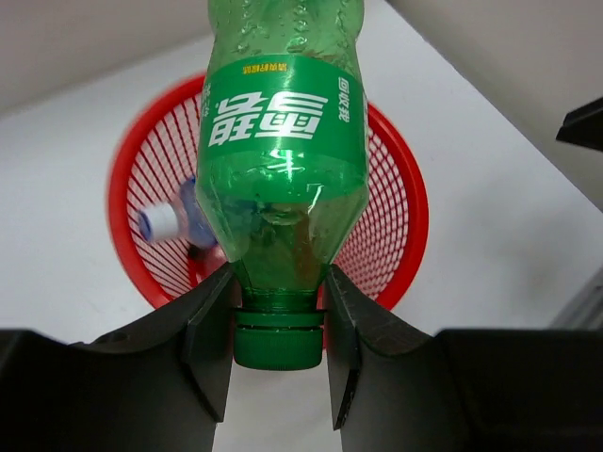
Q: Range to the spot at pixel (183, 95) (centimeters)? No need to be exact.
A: 32
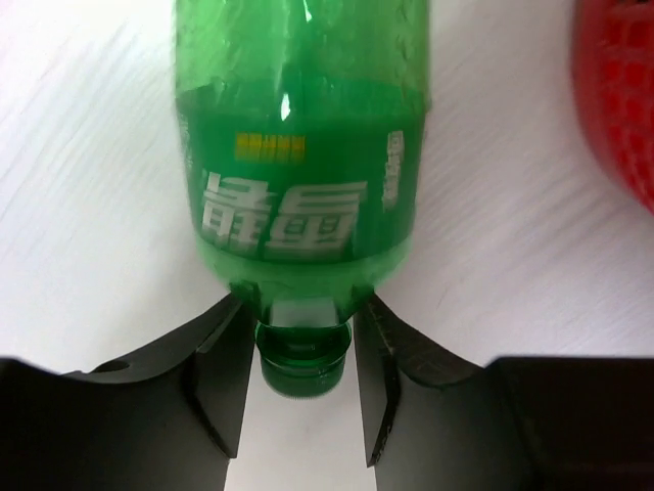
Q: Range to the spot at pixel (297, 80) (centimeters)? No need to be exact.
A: 9
